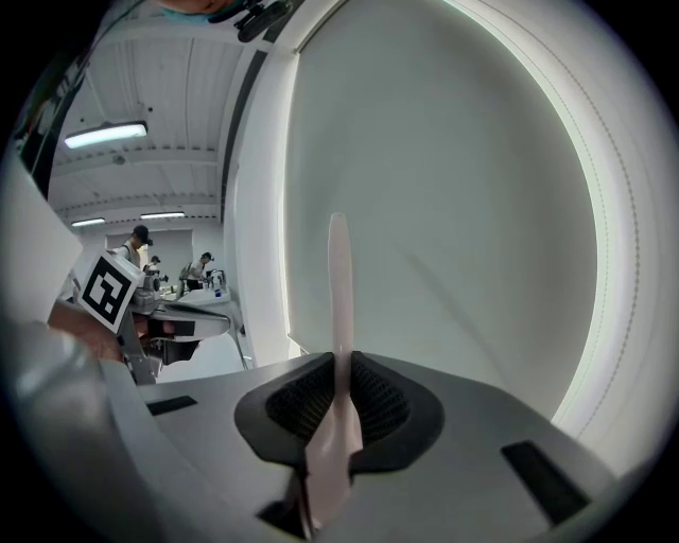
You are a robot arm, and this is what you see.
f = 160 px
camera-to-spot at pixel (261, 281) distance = 25.1 in
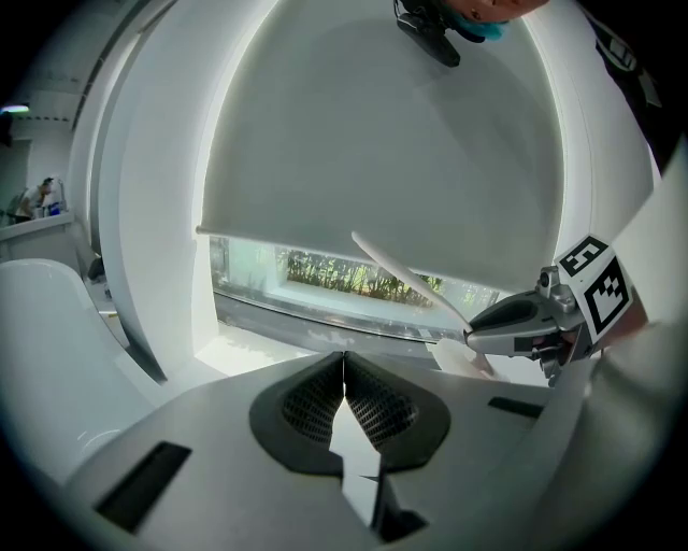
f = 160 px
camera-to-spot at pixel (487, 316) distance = 6.3 in
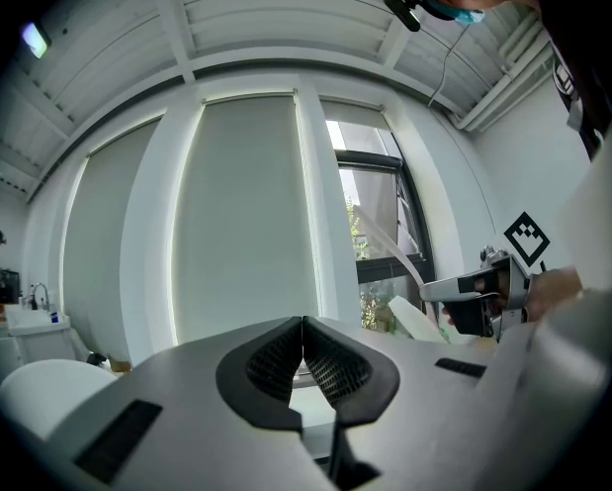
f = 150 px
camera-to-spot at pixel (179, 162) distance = 31.1 in
